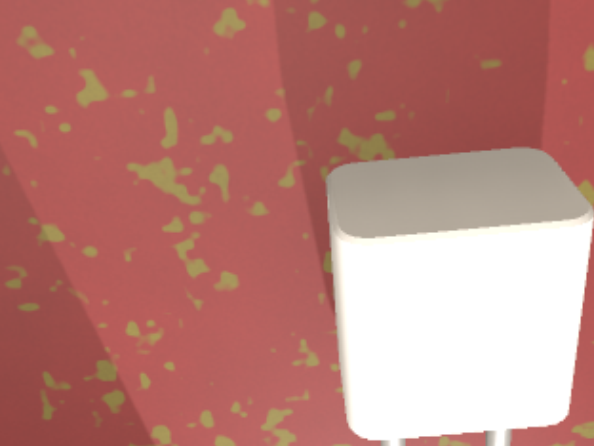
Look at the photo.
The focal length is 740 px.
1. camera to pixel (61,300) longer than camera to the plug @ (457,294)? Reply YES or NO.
YES
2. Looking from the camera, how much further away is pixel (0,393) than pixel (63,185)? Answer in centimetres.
2.1
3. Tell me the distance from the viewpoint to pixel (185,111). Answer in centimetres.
11.4
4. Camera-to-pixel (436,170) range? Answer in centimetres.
11.4
